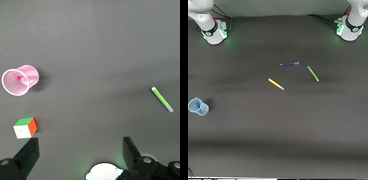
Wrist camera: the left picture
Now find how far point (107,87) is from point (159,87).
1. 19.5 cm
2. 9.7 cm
1
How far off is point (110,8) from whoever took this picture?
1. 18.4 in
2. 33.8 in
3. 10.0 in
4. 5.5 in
1
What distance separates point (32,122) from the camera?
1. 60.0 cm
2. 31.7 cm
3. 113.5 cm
1
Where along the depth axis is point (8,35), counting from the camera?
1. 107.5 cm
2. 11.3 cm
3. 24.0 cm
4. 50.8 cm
4
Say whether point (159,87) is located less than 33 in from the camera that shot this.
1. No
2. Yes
2
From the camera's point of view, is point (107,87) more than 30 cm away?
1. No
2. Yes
2
